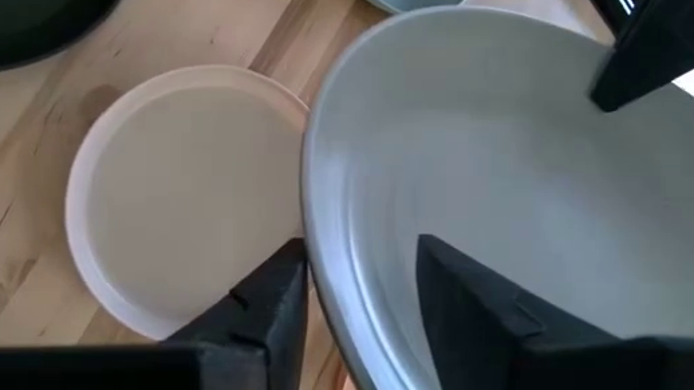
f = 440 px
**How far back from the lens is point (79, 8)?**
Approximately 0.237 metres

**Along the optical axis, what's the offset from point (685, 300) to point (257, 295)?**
Approximately -0.094 metres

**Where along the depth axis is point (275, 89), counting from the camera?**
Approximately 0.308 metres

